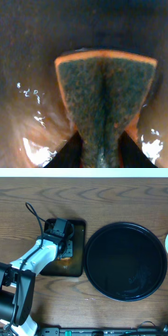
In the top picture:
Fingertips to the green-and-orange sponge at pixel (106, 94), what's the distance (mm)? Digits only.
31
